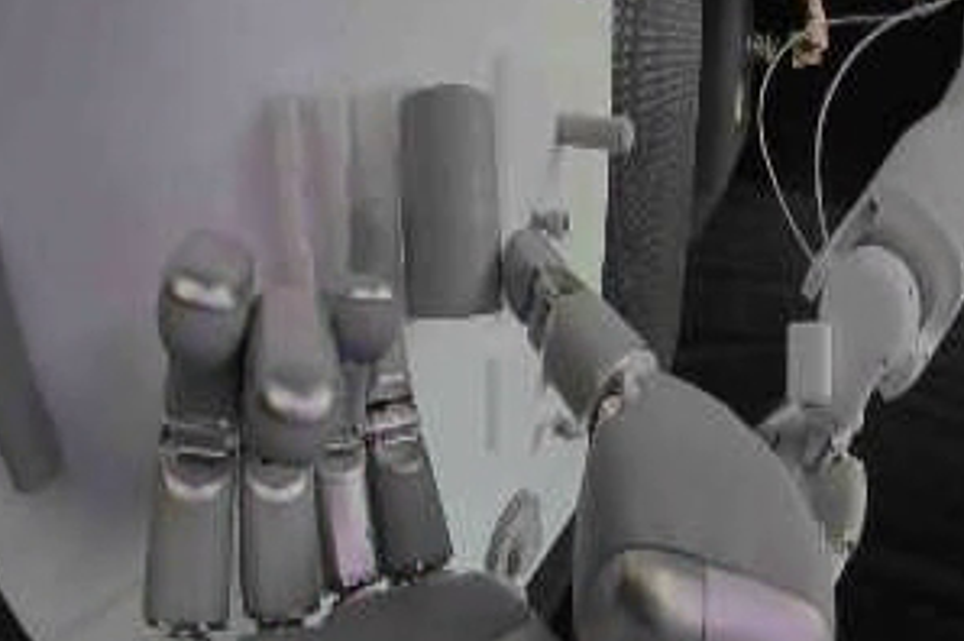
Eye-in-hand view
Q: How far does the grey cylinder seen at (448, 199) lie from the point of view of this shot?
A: 13.8 centimeters
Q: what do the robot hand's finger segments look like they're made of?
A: hard plastic or metal
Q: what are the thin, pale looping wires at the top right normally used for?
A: carrying power or signals
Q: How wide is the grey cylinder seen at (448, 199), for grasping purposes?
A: 3.2 centimeters
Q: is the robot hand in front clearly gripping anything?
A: no, not clearly
